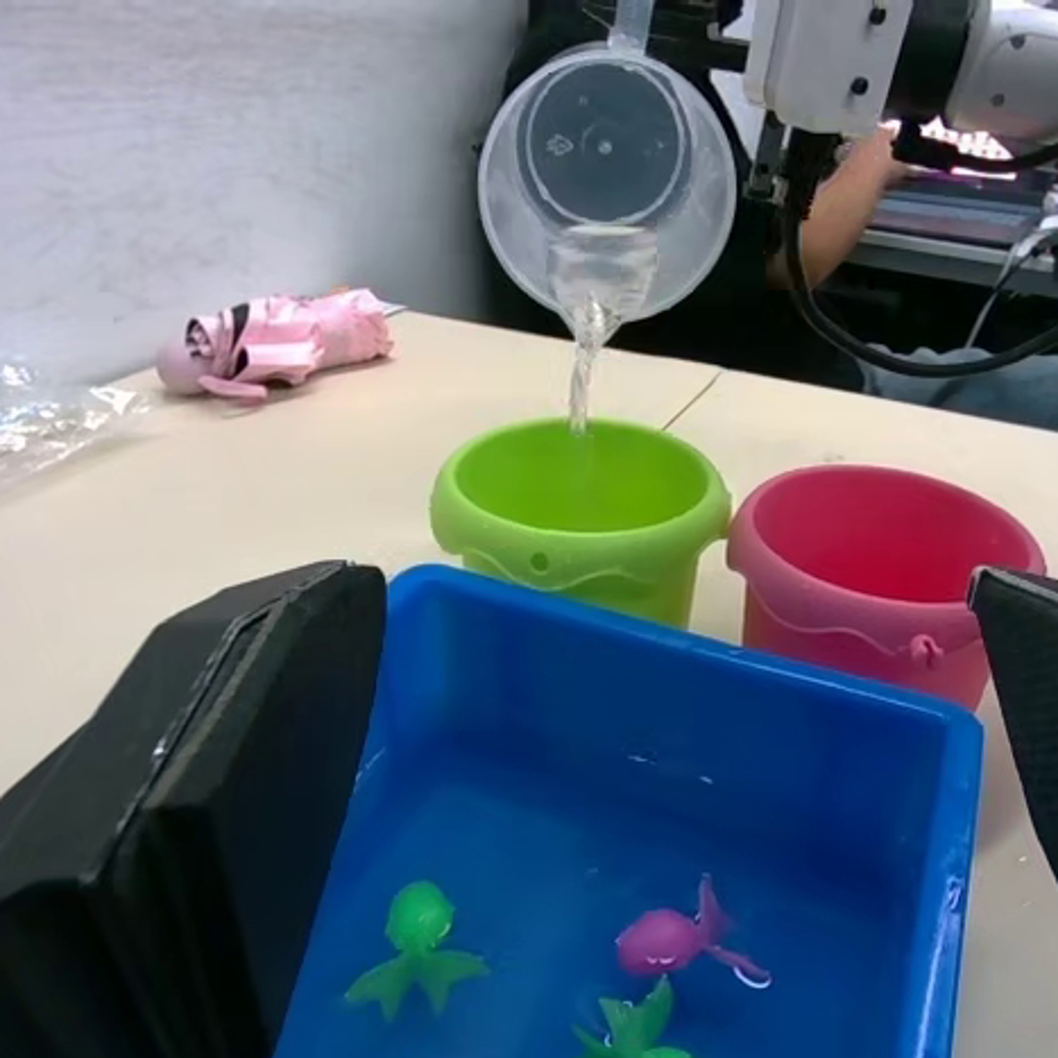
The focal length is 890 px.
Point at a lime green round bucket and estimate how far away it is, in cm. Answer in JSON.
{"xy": [583, 513], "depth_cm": 40.5}
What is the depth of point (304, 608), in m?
0.077
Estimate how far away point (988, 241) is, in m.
1.117
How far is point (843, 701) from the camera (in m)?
0.271
